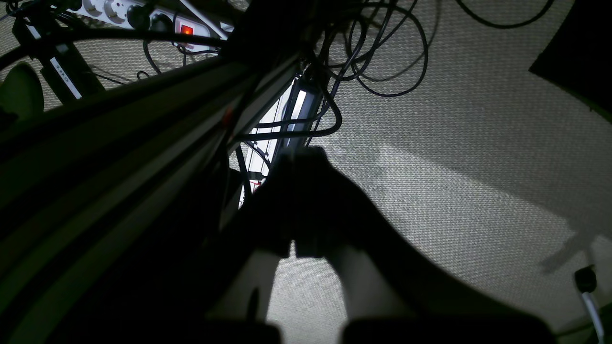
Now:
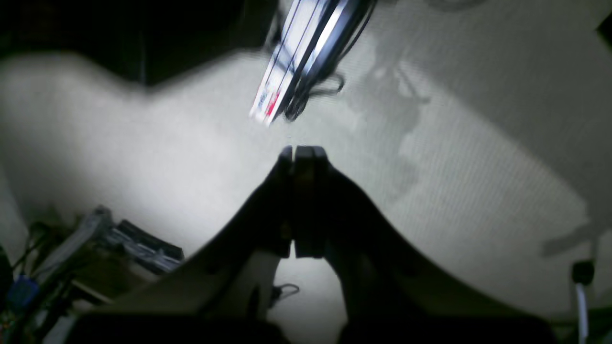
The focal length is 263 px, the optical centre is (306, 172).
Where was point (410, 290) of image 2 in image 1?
on the gripper
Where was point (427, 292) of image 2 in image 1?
on the gripper
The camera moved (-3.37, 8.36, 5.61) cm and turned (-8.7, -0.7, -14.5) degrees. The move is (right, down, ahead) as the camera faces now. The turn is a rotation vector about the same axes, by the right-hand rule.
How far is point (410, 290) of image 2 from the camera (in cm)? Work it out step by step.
Match in image 1: it moves with the camera, so can't triangulate
Depth by eye ≈ 5.2 cm
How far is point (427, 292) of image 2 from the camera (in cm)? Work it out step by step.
Match in image 1: it moves with the camera, so can't triangulate
Depth by eye ≈ 5.2 cm
